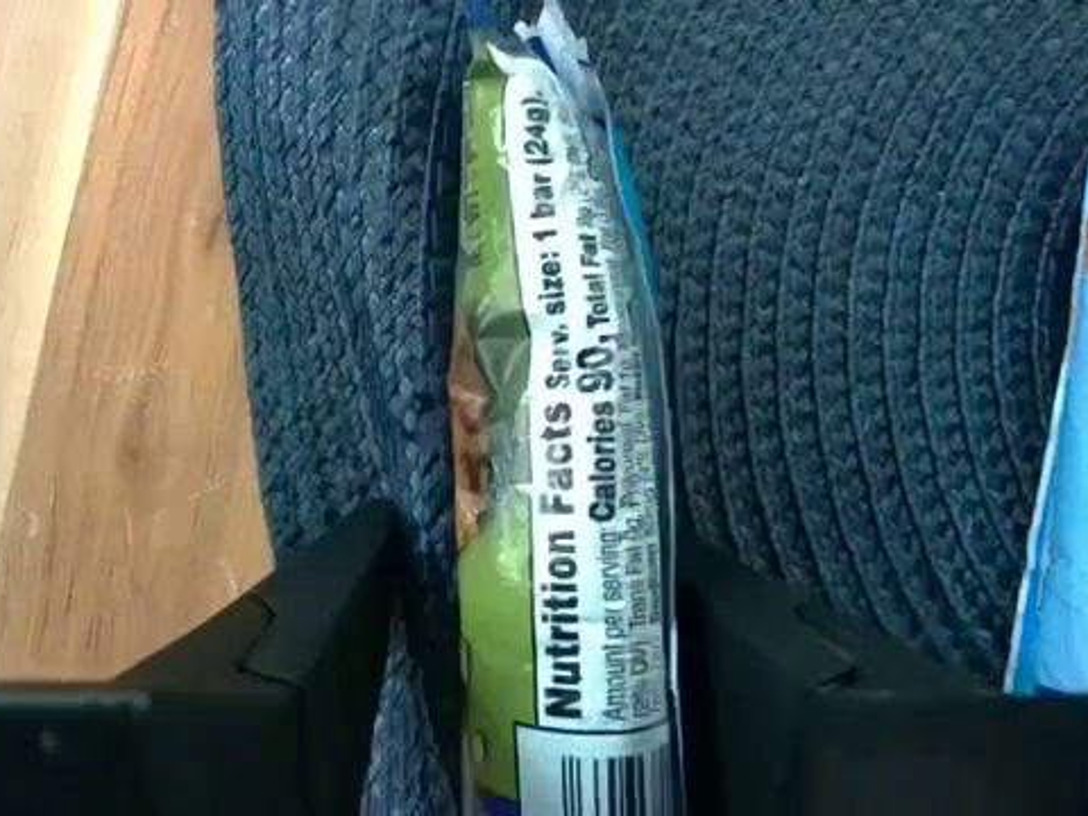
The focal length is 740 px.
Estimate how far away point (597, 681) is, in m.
0.071
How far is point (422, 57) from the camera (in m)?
0.094
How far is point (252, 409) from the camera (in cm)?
10.6
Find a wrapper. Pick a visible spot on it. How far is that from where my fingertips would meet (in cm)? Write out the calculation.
Where the fingertips would meet: pixel (516, 543), depth ≈ 11.0 cm
Wrapper: pixel (561, 429), depth ≈ 7.4 cm
Forward = object depth − fingertip depth = 7.4 − 11.0 = -3.6 cm
Right of the fingertips ≈ 0.1 cm
Down from the fingertips ≈ -1.8 cm
Straight-line distance = √(forward² + right² + down²) = √((-3.6)² + 0.1² + (-1.8)²) = 4.0 cm
